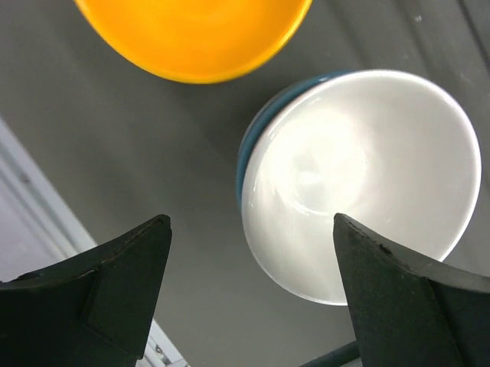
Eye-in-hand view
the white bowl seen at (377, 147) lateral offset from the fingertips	77 millimeters right.
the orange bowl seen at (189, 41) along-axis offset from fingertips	73 millimeters.
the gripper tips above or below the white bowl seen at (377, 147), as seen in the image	Below.
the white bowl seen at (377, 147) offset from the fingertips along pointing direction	53 millimeters.
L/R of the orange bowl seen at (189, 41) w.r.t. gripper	Left.
